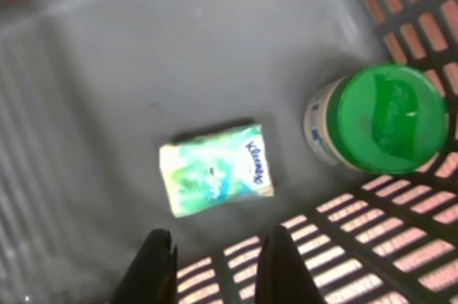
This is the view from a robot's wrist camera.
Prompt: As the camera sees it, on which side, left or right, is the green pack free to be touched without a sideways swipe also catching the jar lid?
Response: Left

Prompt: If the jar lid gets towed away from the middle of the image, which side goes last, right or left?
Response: Left

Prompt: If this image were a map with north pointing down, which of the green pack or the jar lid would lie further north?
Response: The green pack

